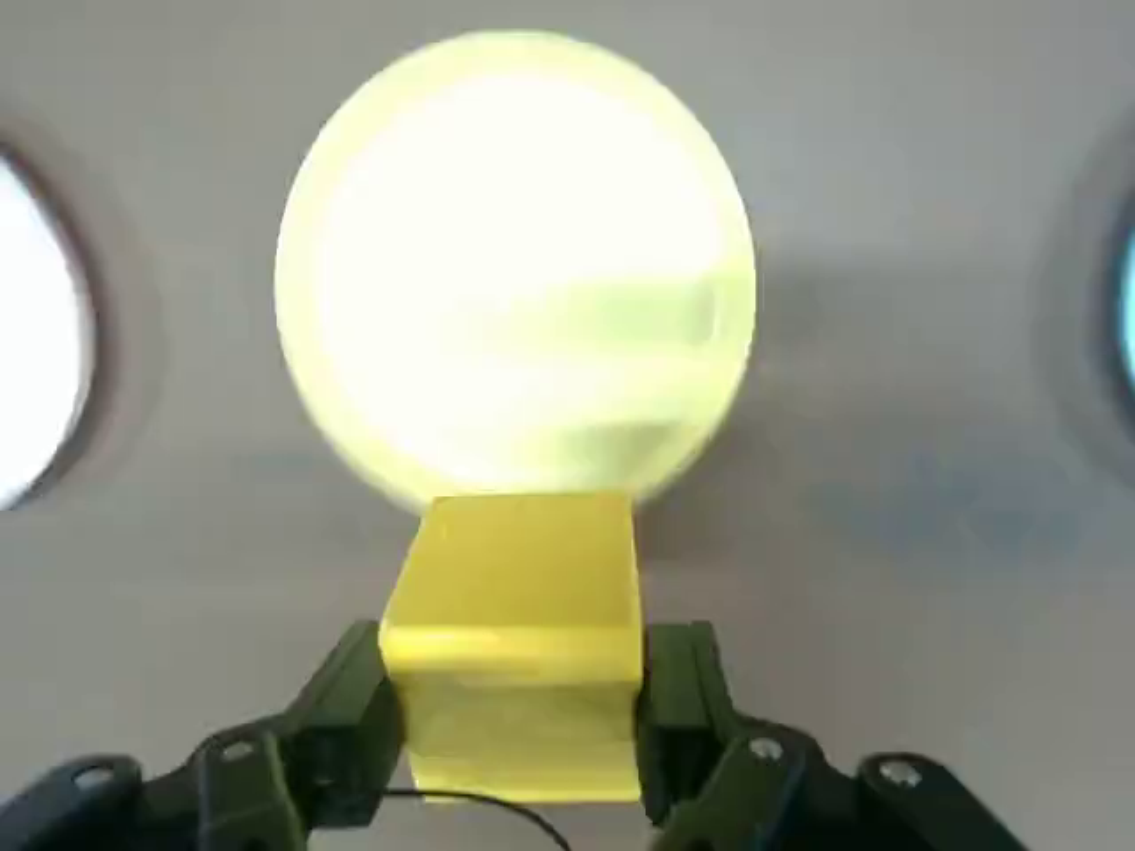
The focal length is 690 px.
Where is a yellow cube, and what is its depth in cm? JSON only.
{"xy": [515, 632], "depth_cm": 11.8}
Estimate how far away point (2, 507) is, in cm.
30.3
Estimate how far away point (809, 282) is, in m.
0.265
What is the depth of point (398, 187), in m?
0.265
